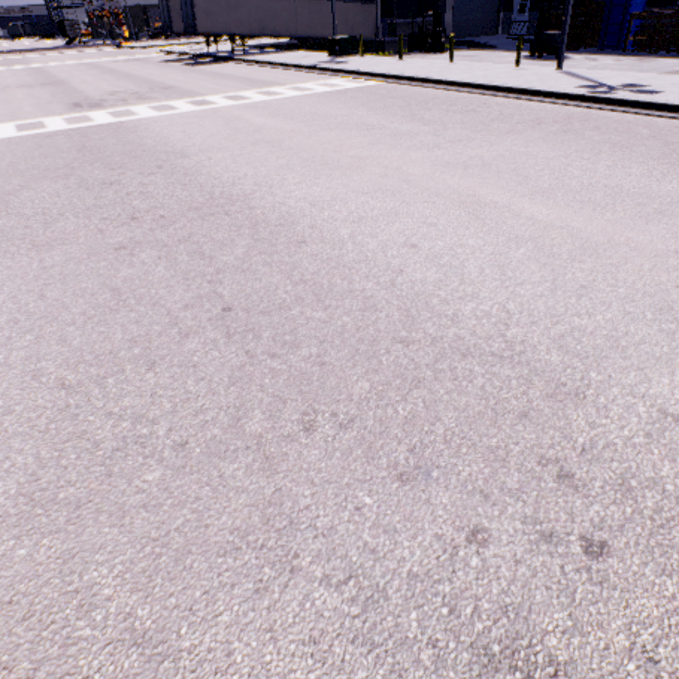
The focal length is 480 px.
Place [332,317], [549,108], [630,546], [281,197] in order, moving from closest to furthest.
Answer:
[630,546]
[332,317]
[281,197]
[549,108]

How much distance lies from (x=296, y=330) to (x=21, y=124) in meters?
16.4

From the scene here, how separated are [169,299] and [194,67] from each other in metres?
31.0

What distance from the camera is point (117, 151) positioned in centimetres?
1172

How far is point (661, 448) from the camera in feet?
10.8

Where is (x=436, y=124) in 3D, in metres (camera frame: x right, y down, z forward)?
(2.60, -5.74, 12.17)

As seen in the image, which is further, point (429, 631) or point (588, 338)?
point (588, 338)

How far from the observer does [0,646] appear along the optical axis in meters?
2.66

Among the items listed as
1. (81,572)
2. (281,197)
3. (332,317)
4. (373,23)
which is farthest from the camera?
(373,23)

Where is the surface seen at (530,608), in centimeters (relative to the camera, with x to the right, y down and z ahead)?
(100, 138, 255)

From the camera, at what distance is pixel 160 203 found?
825 cm

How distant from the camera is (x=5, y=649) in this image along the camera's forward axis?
104 inches

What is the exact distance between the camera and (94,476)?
3505mm

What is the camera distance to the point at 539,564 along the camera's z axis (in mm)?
2728

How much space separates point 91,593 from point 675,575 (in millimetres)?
3202

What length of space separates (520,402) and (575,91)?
13.8 m

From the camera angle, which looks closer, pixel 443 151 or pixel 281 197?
pixel 281 197

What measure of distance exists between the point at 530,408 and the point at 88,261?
5780mm

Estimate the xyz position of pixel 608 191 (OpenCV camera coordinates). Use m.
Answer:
(4.35, -2.40, 7.35)

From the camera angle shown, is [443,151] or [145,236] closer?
[145,236]

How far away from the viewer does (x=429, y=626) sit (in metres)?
2.54

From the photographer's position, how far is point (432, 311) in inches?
193

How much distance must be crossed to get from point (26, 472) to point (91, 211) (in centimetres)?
587
